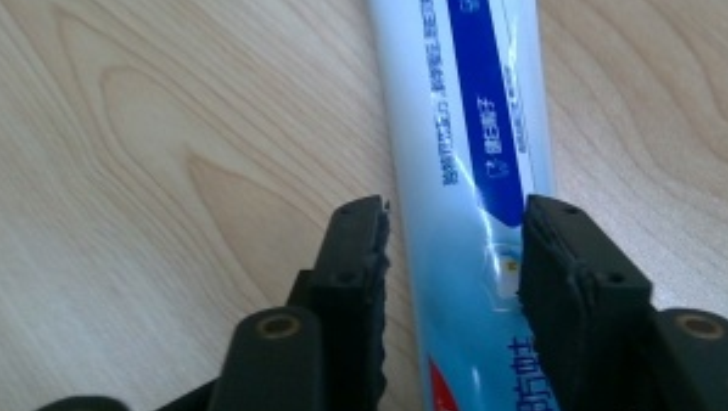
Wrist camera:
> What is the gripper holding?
It doesn't appear to be holding anything yet, as its jaws are open around a toothpaste tube.
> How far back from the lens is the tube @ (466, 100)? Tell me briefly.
Roughly 0.138 meters from the viewpoint.
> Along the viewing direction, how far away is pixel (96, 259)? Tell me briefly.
Close to 0.167 meters.
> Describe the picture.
A blue and white toothpaste tube with Chinese lettering and a bit of red lies on a light wood-grain surface, with the two black jaws of an open gripper in the foreground.
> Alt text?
Black gripper jaws over a blue and white toothpaste tube on a wood-grain surface.
